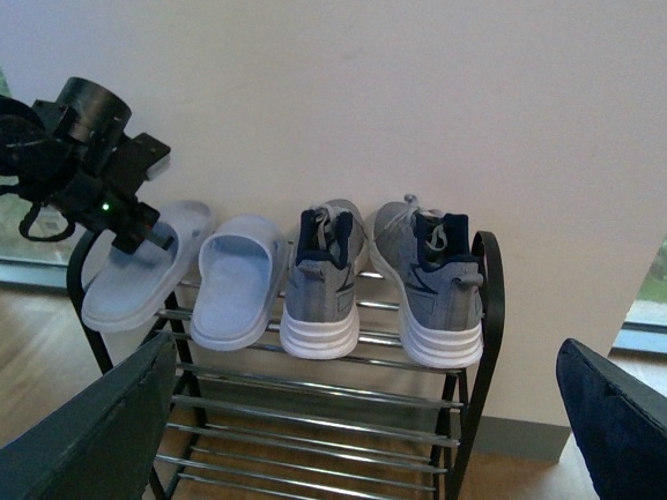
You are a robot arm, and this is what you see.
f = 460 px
Okay, the spot at x=87, y=427 versus the spot at x=429, y=81: which one's closer to the camera?
The spot at x=87, y=427.
Next: the spot at x=110, y=28 or the spot at x=339, y=293, which is closer to the camera?
The spot at x=339, y=293.
Which is farther away in this picture, the spot at x=368, y=121 or the spot at x=437, y=289?
The spot at x=368, y=121.
From the camera's point of view, is the spot at x=443, y=311 more than 24 centimetres away?
Yes.
